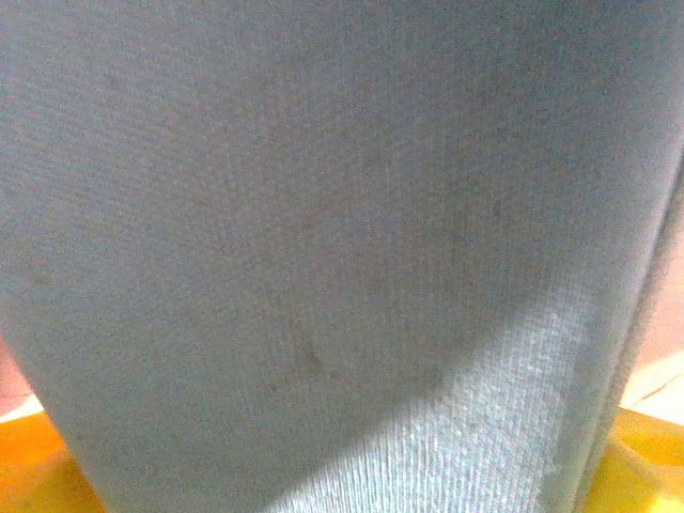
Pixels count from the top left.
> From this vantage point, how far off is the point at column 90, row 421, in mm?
65
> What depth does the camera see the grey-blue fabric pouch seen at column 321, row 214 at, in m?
0.052
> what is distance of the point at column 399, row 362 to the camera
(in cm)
5.7
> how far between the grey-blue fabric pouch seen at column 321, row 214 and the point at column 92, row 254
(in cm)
3.1
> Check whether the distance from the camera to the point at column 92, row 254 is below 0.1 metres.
yes
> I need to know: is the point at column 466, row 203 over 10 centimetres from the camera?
no
